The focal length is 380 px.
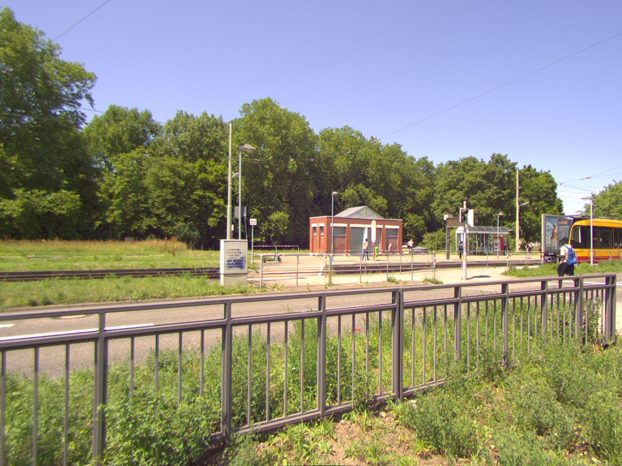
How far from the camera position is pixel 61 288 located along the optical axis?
9.69 meters

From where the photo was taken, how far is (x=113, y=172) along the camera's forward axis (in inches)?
2601

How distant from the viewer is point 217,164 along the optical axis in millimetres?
54328

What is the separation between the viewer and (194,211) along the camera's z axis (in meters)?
56.5

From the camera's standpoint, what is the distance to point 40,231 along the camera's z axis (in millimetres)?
38700

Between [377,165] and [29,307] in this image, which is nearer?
[29,307]

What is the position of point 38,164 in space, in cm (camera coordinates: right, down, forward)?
(-2735, -660, 3931)

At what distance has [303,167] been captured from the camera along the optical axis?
211 feet

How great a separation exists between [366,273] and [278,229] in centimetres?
4092

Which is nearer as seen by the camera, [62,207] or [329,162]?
[62,207]

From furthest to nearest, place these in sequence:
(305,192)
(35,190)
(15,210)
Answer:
(305,192) → (35,190) → (15,210)

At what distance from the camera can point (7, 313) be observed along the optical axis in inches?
321

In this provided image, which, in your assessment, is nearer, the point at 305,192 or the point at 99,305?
the point at 99,305

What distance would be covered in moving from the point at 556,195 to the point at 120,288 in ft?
268

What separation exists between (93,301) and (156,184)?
4336 centimetres

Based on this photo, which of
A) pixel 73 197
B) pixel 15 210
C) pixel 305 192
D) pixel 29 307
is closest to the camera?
pixel 29 307

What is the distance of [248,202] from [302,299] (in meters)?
45.5

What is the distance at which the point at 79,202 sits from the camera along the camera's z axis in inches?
1528

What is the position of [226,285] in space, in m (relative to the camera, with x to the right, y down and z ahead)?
(-2.47, 1.48, 11.26)

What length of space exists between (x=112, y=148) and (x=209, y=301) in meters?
64.7

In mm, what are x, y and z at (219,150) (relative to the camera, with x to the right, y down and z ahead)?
(-12776, -11162, 54236)

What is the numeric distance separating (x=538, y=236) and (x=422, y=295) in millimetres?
12578

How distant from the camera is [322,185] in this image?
6554 centimetres
